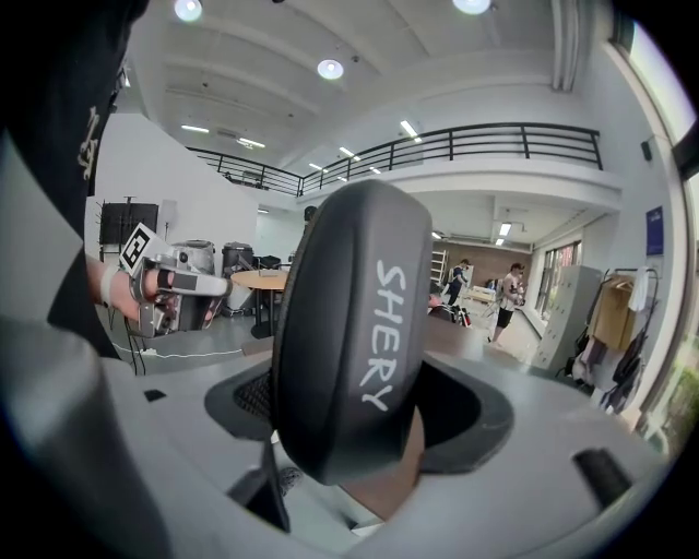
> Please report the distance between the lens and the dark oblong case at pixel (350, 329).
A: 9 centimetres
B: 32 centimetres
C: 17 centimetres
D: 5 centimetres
A
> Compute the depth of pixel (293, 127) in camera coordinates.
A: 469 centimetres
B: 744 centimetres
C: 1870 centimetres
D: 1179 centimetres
A
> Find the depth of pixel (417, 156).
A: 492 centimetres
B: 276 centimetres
B
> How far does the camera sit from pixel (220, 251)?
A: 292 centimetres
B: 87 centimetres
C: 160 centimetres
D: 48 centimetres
A
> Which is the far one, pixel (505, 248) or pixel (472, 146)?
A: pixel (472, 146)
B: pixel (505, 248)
B
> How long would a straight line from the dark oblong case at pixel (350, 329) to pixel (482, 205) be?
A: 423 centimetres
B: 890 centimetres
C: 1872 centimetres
A
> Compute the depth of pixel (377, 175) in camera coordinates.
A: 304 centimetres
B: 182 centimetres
A
